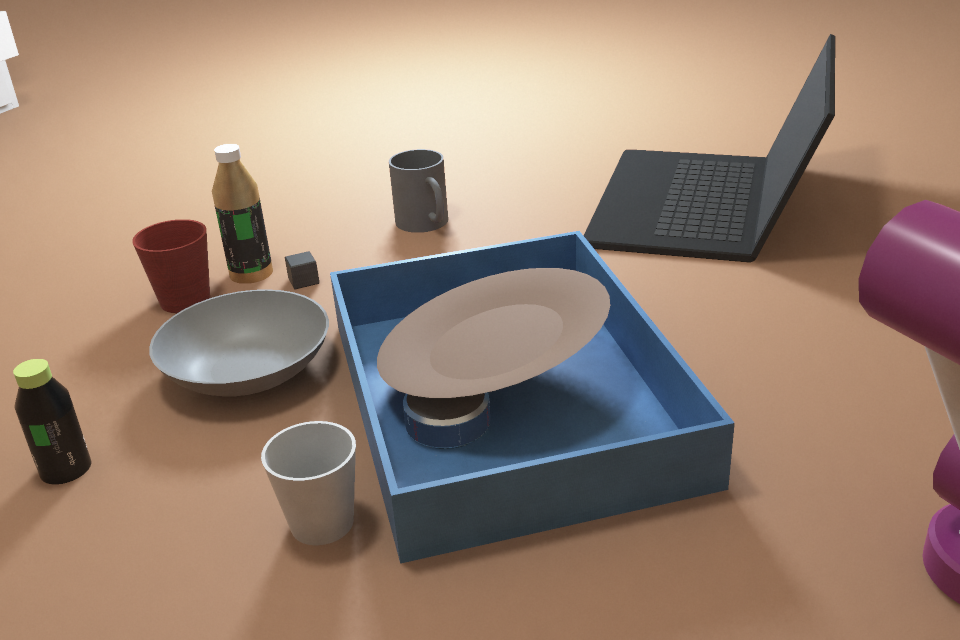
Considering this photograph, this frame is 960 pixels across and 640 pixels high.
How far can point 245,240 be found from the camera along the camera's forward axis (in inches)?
49.10

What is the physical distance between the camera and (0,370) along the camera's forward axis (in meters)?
1.131

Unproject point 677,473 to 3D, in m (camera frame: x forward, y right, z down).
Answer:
(0.864, 0.172, 0.134)

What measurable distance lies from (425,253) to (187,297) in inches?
12.27

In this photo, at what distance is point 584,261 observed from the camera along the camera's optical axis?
116.6cm

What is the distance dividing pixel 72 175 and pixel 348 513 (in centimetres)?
103.9

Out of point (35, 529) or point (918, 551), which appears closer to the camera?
point (918, 551)

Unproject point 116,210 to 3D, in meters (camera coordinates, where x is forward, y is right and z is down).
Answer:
(1.502, -0.551, -0.166)

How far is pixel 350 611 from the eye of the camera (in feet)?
2.600

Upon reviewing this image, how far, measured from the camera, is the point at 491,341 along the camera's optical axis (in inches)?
40.35

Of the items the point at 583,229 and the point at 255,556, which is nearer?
the point at 255,556

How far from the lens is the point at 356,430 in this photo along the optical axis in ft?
3.270

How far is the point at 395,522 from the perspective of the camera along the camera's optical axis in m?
0.811

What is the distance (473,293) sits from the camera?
3.652 ft

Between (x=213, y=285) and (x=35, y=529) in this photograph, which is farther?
(x=213, y=285)

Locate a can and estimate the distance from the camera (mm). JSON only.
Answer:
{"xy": [446, 419], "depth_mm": 941}

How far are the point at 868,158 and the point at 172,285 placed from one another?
3.393ft

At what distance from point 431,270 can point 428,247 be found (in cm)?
18.7
